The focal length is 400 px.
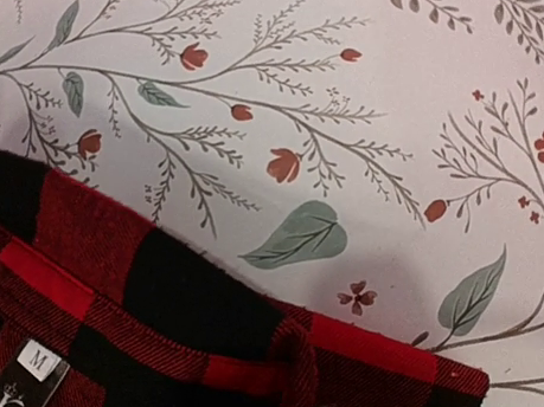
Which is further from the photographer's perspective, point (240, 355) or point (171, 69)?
point (171, 69)

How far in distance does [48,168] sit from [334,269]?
3.68 inches

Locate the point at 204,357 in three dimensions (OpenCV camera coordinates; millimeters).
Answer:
(-16, 37, 91)

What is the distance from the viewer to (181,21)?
0.488 feet

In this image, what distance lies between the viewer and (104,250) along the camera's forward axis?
9.9 centimetres

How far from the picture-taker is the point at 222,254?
0.435ft

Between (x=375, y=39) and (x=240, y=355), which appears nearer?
(x=240, y=355)

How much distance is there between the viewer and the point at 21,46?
6.39 inches

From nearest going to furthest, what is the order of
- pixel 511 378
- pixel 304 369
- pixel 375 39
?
pixel 304 369
pixel 511 378
pixel 375 39

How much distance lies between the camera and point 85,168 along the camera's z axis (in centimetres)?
14.5

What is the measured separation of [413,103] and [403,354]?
0.08 m

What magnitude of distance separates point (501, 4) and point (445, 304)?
11.7cm

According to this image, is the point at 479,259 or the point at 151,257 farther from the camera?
the point at 479,259

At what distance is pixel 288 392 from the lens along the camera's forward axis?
0.288 feet

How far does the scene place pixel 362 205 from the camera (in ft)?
0.42

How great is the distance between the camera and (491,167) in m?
0.12

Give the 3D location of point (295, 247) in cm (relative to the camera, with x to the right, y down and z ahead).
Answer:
(0.8, 1.4, 12.9)

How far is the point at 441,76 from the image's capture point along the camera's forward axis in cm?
13.0

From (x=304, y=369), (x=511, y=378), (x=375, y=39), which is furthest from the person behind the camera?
(x=375, y=39)

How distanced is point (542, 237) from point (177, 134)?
13.4cm

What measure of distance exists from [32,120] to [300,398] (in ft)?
0.51

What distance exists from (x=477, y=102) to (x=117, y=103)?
134 millimetres

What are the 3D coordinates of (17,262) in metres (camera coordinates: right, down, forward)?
(-0.075, 0.017, 0.102)
